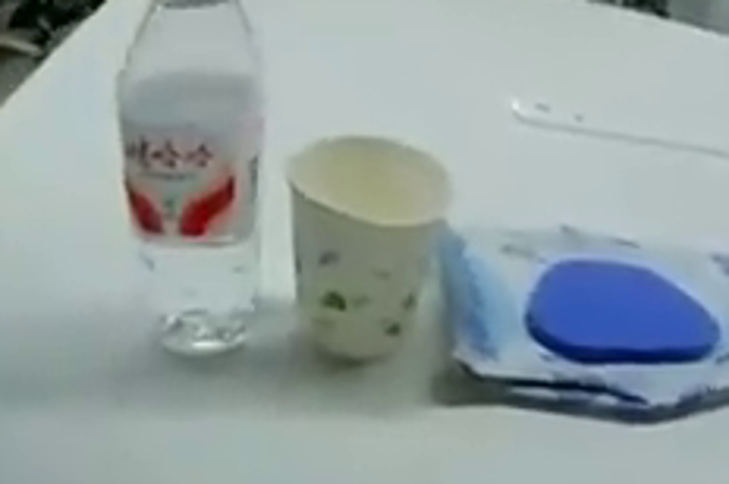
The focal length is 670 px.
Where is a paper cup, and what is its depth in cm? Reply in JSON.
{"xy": [350, 249], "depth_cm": 25.0}
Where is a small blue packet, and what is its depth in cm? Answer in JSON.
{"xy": [592, 325], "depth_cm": 32.9}
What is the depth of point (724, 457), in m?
0.288
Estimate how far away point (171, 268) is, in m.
0.250
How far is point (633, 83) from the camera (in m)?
0.691
